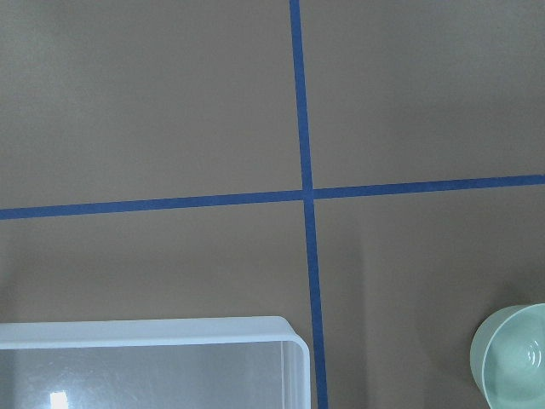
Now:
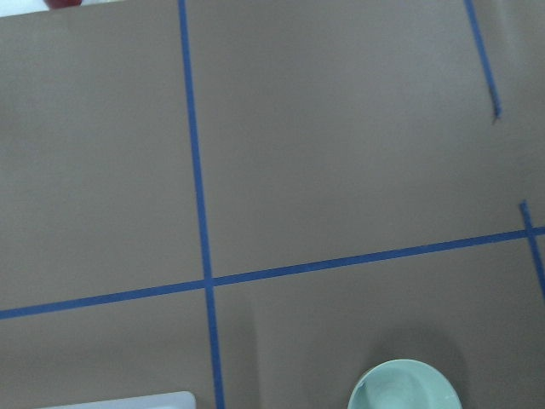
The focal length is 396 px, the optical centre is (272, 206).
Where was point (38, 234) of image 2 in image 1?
[102, 118]
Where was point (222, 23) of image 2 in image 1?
out of view
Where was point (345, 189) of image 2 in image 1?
[486, 93]
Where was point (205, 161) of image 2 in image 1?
[312, 41]
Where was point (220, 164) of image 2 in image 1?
[331, 47]
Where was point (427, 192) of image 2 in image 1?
out of view
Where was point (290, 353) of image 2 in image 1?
[402, 284]
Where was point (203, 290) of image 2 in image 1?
[302, 202]
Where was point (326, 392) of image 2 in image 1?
[440, 331]
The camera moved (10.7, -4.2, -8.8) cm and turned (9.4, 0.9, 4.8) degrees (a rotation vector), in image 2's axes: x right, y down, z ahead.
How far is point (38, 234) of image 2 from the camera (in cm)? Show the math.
Same point in image 1: (102, 118)
Lens distortion: small
With the camera's turn undone = (102, 118) rotated by (-9.4, -0.9, -4.8) degrees = (94, 198)
Disparity in x = 94 - 38 = 56 px
Pixels from centre = 94 - 272 = -178 px
Depth = (focal length * move right - pixels from centre * move ahead) / disparity = (396 * 10.7 - (-178) * (-8.8)) / 56 = (4237.2 - 1566.4) / 56 = 2670.8 / 56 = 47.7 cm
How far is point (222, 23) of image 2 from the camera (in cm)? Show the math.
Same point in image 1: out of view, so can't triangulate
Depth: about 54.4 cm
